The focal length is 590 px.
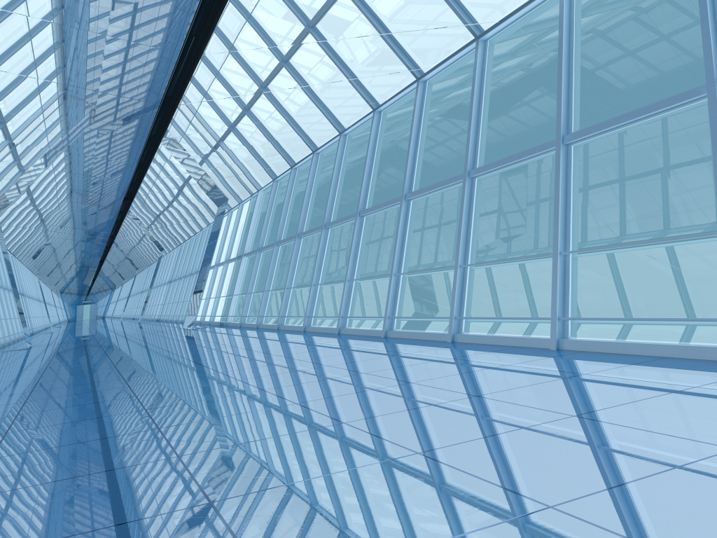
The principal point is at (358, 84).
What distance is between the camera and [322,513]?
7.40ft

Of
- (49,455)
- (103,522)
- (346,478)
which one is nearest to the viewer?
(103,522)

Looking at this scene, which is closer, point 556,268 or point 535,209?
point 556,268

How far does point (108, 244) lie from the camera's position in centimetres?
2690

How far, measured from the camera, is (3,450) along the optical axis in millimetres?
3933

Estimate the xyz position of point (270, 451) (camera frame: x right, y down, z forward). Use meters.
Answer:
(-0.48, 2.00, 3.23)

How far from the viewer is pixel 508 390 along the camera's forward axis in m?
4.24

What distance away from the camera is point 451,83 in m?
46.5

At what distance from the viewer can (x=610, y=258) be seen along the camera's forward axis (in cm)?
4650

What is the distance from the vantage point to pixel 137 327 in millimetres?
27593

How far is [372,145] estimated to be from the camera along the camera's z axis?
1285cm

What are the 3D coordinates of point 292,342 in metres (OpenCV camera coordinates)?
(-1.16, 4.51, 10.36)

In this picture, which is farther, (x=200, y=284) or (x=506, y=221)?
(x=506, y=221)

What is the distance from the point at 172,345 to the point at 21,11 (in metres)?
9.16

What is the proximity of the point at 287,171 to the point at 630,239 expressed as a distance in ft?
128

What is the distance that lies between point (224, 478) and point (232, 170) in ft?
43.3

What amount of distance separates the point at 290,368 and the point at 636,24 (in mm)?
55555

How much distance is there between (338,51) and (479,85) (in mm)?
2501

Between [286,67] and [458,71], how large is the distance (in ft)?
131

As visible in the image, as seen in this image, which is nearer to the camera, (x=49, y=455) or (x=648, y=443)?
(x=648, y=443)

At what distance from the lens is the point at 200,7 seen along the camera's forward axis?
6.17 metres

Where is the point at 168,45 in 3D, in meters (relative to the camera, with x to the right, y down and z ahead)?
(-2.16, -0.44, 6.75)

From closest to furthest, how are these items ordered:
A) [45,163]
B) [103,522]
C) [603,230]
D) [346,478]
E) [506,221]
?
[103,522] → [346,478] → [45,163] → [506,221] → [603,230]
